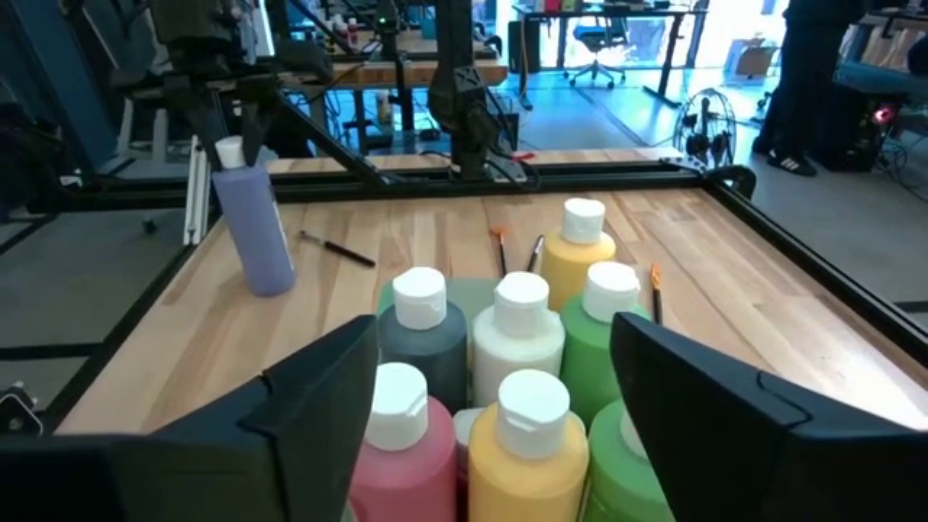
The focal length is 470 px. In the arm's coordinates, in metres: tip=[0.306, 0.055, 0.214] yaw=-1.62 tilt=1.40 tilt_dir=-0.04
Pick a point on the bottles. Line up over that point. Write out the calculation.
Bottles: pixel (493, 361)
Where the gripper would land: below the picture
Offset right in the picture ≈ 0.000 m
Offset up in the picture ≈ 0.096 m
Picture right, in the arm's axes = (cos(yaw), sin(yaw)) = (cos(-1.62), sin(-1.62)) = (-0.049, -0.999)
Picture up, in the arm's axes = (-sin(yaw), cos(yaw)) = (0.999, -0.049)
Move = offset right × picture right + offset up × picture up = 0.000 × (-0.049, -0.999) + 0.096 × (0.999, -0.049) = (0.096, -0.005) m
New position = tip + move = (0.306, 0.055) + (0.096, -0.005) = (0.402, 0.050) m
Length of the move = √(0.096² + (-0.005)²) = 0.096 m
Lined up to begin with (within 0.02 m)? 0.096 ≥ 0.02, so no
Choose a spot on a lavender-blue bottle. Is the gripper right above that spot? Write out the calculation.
Lavender-blue bottle: pixel (258, 225)
Where the gripper would land: below the picture
Offset right in the picture ≈ -0.216 m
Offset up in the picture ≈ 0.326 m
Picture right, in the arm's axes = (cos(yaw), sin(yaw)) = (cos(-1.62), sin(-1.62)) = (-0.049, -0.999)
Picture up, in the arm's axes = (-sin(yaw), cos(yaw)) = (0.999, -0.049)
Move = offset right × picture right + offset up × picture up = -0.216 × (-0.049, -0.999) + 0.326 × (0.999, -0.049) = (0.336, 0.200) m
New position = tip + move = (0.306, 0.055) + (0.336, 0.200) = (0.642, 0.255) m
Length of the move = √(0.336² + 0.200²) = 0.391 m
Lined up (within 0.02 m)? 0.391 ≥ 0.02, so no
